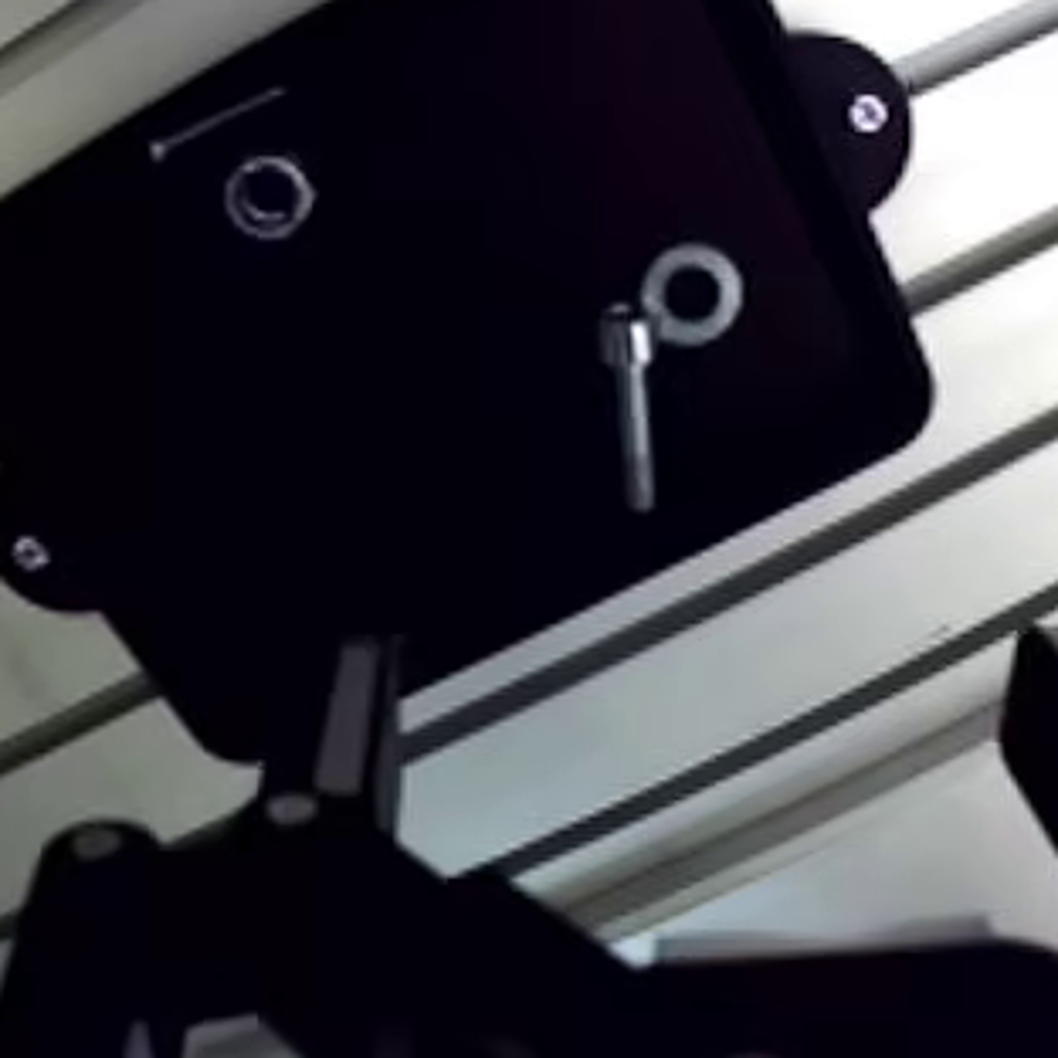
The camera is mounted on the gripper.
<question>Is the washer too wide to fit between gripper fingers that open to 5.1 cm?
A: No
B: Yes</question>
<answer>A</answer>
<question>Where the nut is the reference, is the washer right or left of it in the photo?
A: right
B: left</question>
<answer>A</answer>
